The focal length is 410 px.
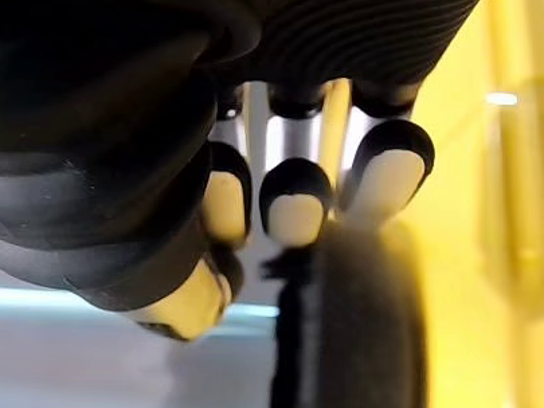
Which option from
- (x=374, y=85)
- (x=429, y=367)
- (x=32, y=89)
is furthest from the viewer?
(x=429, y=367)

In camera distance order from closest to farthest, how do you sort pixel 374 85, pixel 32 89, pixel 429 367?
pixel 32 89 < pixel 374 85 < pixel 429 367

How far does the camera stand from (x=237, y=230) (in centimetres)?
12.0

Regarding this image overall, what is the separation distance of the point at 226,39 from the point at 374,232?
13.7cm

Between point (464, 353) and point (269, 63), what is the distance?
14.3cm

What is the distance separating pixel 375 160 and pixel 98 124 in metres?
0.08

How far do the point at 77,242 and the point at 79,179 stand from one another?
0.046 feet

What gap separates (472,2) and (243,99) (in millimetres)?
60

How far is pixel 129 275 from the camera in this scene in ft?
0.23

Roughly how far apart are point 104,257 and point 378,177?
7.8 centimetres

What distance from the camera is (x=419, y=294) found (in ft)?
0.61

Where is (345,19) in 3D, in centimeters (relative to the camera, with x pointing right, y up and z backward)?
(1.3, 3.3, -7.7)

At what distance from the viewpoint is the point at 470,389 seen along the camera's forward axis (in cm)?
16.2

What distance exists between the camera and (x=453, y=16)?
0.08 m

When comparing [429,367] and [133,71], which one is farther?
[429,367]

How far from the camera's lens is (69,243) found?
0.06 meters

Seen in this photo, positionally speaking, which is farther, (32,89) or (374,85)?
(374,85)

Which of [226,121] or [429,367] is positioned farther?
[429,367]

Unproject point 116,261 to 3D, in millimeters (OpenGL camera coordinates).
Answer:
(-27, -10, -66)

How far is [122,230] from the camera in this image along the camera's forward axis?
63 mm

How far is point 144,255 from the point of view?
6.9 centimetres

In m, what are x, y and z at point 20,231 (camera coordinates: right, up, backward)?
(-0.037, -0.004, -0.057)

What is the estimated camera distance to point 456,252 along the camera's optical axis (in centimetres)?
18.5
